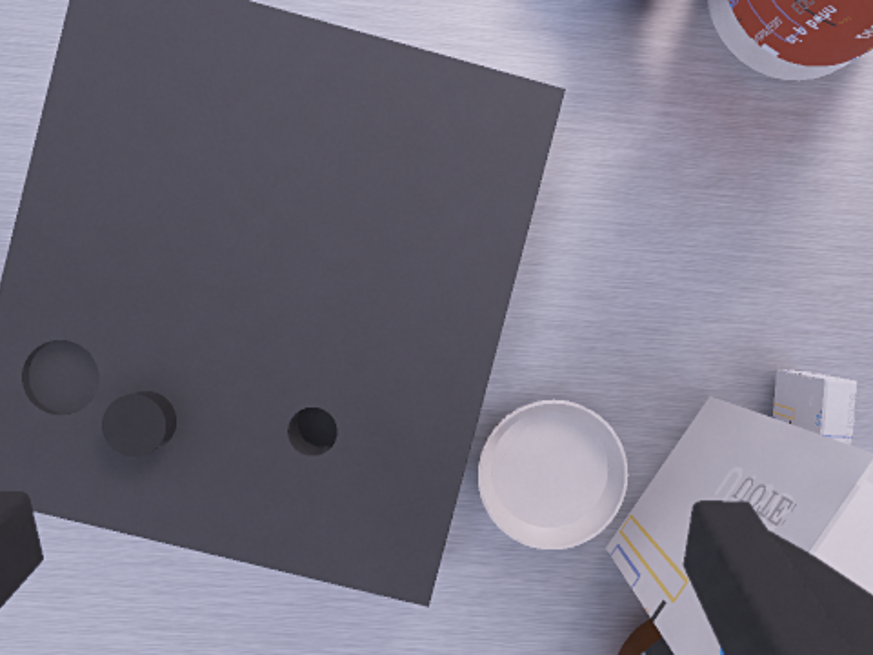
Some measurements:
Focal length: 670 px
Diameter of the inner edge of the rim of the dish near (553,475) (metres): 0.053 meters
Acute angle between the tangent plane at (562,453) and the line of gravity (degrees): 90 deg
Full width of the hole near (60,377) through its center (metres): 0.024 meters
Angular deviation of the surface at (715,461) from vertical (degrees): 0 deg
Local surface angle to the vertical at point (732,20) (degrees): 1 deg
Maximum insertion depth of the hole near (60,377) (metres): 0.003 meters
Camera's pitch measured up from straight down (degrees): 2 deg
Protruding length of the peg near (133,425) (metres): 0.008 meters
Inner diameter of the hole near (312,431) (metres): 0.016 meters
